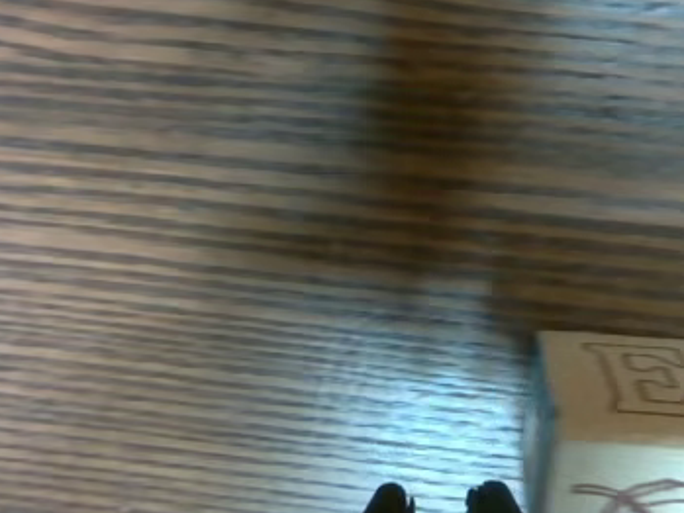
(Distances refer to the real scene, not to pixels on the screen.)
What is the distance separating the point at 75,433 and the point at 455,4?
0.348 ft

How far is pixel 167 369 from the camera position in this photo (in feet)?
0.40

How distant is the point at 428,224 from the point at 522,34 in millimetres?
32

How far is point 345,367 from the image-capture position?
0.375ft

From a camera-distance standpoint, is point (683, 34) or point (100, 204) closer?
point (683, 34)

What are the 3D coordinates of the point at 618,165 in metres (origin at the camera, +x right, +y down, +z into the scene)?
(0.042, -0.014, 0.093)

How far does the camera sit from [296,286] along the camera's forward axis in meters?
0.11

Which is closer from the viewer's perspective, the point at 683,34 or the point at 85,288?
the point at 683,34

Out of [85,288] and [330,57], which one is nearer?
[330,57]

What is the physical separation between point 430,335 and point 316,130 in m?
0.04

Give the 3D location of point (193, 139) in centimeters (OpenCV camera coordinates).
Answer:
(-2.3, -1.8, 10.6)

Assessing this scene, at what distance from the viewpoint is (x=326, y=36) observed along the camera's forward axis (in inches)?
3.79

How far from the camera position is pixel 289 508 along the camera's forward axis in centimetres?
12.8

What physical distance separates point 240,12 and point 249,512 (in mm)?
93

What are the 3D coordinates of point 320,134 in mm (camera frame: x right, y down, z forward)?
(-3, -19, 101)

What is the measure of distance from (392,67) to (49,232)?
65 mm

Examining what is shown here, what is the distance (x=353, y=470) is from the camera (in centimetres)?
12.2

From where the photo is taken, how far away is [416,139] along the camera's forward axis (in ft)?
0.32

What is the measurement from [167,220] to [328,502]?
62 millimetres

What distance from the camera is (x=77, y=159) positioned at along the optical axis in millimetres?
111

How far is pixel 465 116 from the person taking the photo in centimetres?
9.6
